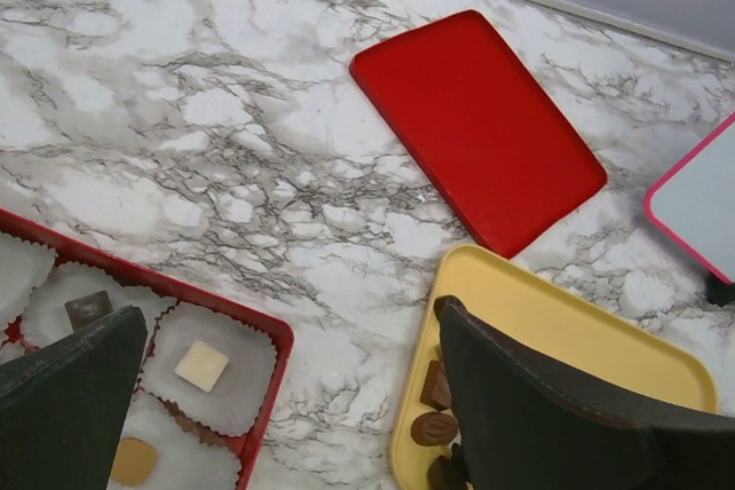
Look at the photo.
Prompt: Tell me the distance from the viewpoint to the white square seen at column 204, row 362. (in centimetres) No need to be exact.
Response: About 33 centimetres.

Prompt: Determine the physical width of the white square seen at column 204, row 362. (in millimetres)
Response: About 27 millimetres.

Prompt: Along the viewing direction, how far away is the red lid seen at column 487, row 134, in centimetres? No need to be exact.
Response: About 51 centimetres.

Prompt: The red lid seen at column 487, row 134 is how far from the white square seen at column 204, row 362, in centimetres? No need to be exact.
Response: About 37 centimetres.

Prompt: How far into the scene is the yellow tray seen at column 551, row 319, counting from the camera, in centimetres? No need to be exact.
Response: About 45 centimetres.

